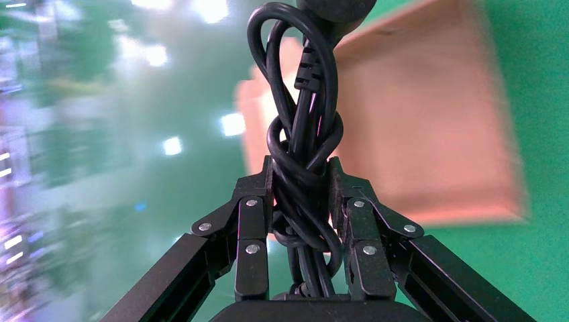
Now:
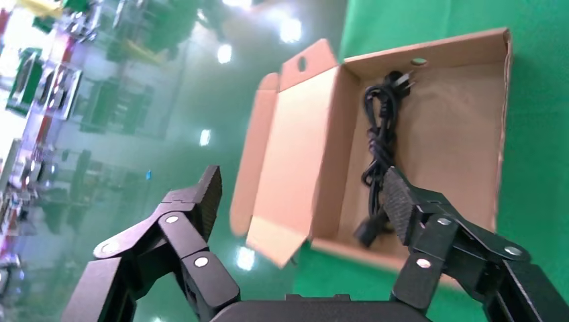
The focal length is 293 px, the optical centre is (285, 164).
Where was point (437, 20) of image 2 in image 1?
out of view
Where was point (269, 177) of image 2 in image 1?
hidden
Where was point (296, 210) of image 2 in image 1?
hidden
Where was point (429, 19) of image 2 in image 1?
out of view
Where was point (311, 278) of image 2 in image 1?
hidden
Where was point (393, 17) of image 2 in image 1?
out of view
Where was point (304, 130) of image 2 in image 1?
hidden
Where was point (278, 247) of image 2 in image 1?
hidden
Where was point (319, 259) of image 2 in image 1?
hidden
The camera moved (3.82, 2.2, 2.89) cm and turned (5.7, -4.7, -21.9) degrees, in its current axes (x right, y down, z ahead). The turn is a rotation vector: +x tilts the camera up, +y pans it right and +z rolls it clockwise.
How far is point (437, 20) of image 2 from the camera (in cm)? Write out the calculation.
Match in image 1: out of view, so can't triangulate
Estimated depth ≈ 35.3 cm
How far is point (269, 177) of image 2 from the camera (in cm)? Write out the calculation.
Match in image 1: hidden, so can't triangulate
Estimated depth ≈ 47.9 cm
